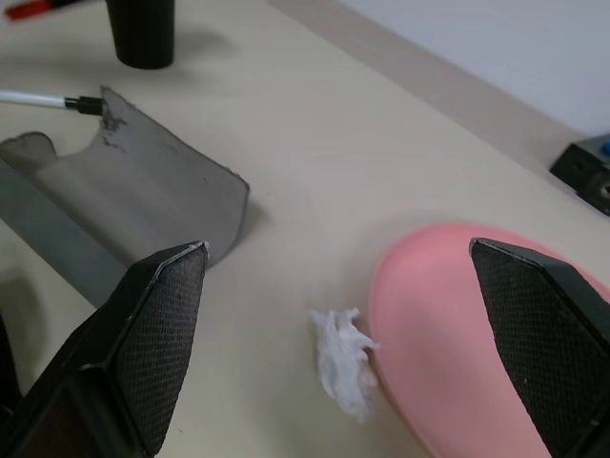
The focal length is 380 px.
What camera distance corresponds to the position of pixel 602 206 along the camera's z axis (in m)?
0.385

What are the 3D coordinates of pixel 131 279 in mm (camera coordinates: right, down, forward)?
(-32, 10, 71)

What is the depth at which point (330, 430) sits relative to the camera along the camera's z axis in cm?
18.9

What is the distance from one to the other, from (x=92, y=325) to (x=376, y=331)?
18.2 cm

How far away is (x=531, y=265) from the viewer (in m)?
0.075

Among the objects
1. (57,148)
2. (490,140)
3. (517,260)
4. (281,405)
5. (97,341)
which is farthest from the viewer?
(490,140)

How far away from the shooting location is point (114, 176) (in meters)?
0.269

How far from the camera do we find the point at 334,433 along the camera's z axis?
0.188 meters

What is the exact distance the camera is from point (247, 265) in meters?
0.250

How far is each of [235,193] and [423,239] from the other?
5.60 inches

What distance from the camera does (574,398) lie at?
63 millimetres

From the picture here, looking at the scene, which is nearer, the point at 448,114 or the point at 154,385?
the point at 154,385

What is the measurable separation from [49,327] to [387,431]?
18.3 cm

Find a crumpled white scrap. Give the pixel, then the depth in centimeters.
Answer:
[345, 361], 20.6 centimeters

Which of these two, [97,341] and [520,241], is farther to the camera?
[520,241]

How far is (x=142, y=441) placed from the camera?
0.063 meters

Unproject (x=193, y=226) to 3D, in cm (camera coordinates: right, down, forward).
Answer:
(-7.3, -0.1, 25.8)

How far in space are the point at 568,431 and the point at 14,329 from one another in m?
0.230
